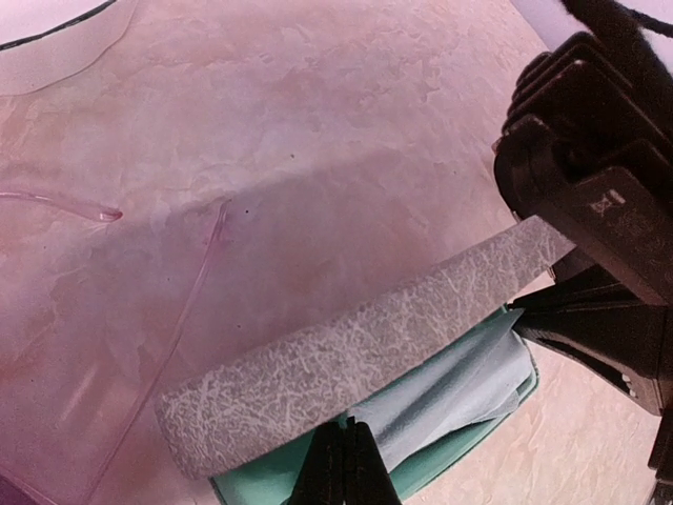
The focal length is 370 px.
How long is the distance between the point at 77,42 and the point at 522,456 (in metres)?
0.335

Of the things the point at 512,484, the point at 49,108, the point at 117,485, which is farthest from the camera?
the point at 512,484

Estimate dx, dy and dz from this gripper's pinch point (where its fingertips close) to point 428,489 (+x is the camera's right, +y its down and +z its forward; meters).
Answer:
(0.042, 0.062, 0.055)

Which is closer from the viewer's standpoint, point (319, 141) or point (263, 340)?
point (263, 340)

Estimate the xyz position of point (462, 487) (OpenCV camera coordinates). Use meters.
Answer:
(0.064, 0.120, 0.157)

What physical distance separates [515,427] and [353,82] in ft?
0.744

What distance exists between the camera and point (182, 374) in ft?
0.416

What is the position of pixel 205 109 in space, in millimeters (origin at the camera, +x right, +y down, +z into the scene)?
(-65, -70, 165)

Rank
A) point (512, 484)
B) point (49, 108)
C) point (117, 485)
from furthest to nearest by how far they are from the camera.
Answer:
point (512, 484), point (49, 108), point (117, 485)

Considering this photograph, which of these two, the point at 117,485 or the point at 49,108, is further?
the point at 49,108

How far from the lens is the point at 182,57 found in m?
0.169

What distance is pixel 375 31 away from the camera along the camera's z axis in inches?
9.47

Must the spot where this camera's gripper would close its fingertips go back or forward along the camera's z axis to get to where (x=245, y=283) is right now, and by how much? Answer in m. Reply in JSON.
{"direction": "forward", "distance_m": 0.054}

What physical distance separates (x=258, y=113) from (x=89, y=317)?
124 millimetres

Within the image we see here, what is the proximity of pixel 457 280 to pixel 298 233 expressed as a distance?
0.094 m

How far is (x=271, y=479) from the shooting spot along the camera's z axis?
11.3cm

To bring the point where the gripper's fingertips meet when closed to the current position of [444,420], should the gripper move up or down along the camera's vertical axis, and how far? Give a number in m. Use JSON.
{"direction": "down", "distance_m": 0.018}

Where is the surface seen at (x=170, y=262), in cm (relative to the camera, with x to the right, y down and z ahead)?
(-6.6, 0.4, 13.8)

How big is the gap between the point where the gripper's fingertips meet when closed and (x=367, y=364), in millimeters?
39

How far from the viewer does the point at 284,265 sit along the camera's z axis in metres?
0.158

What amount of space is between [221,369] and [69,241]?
0.110 metres

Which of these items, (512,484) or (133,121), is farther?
(512,484)

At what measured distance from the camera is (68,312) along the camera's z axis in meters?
0.115

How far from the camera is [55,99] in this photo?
0.133 metres

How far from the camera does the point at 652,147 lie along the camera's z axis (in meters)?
0.037

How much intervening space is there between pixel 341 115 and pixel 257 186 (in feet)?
0.229

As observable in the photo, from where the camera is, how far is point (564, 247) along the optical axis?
0.111 m
